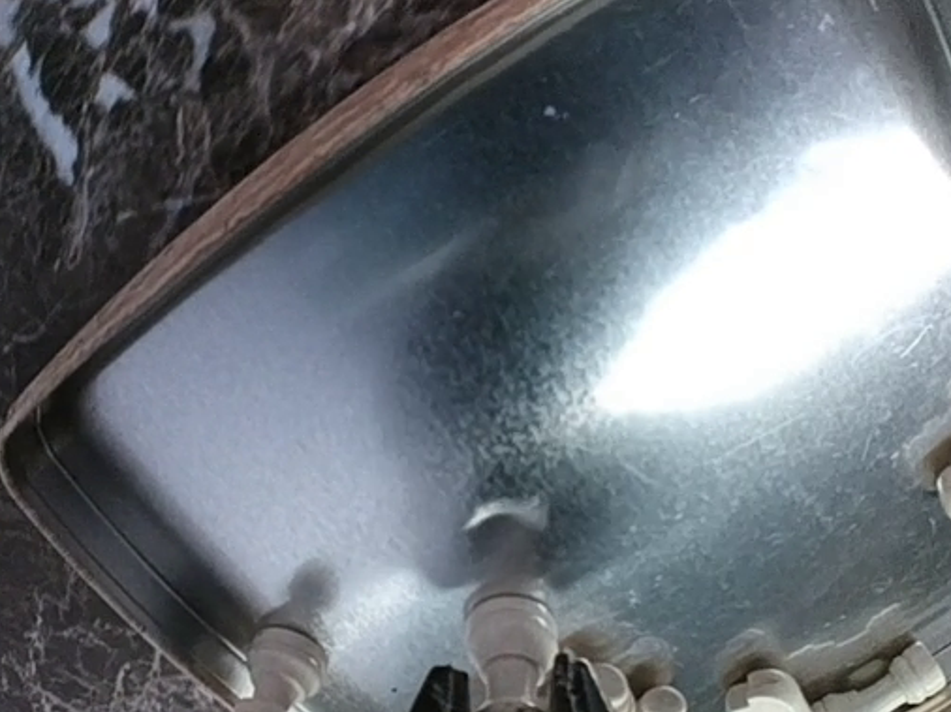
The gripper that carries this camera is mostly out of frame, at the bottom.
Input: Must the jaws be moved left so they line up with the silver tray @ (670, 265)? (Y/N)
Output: N
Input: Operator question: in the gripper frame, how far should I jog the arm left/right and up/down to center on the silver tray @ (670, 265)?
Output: right by 0.9 inches, up by 2.4 inches
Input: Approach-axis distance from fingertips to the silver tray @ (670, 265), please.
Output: approximately 1.0 inches
